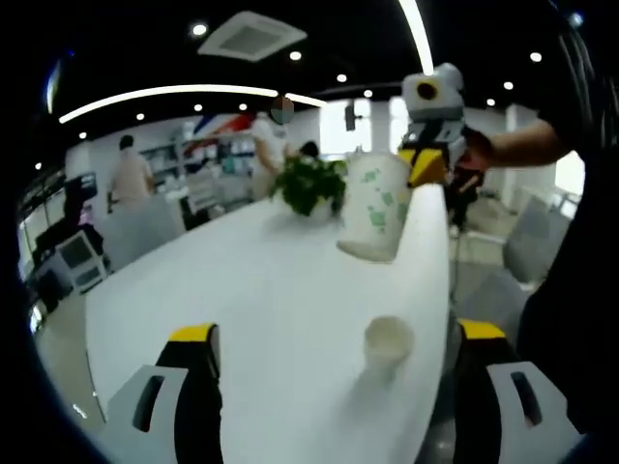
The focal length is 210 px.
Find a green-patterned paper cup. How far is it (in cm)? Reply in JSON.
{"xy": [374, 207], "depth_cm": 15.4}
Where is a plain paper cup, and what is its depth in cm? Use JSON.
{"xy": [388, 342], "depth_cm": 24.6}
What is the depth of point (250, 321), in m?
0.410
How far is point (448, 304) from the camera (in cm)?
42.1
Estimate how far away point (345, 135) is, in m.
5.012
